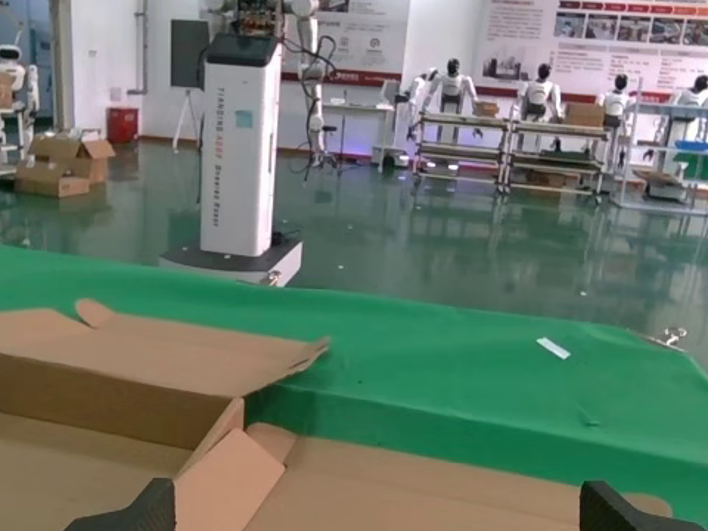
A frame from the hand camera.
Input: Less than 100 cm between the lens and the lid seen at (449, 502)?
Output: yes
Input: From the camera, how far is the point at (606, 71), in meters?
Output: 5.976 m
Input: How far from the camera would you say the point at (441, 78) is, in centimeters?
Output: 586.5 cm
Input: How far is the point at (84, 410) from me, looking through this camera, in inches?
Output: 18.5 in
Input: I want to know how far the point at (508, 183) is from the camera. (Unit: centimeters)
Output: 576.9 cm
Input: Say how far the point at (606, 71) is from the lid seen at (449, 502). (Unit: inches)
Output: 255.2 in
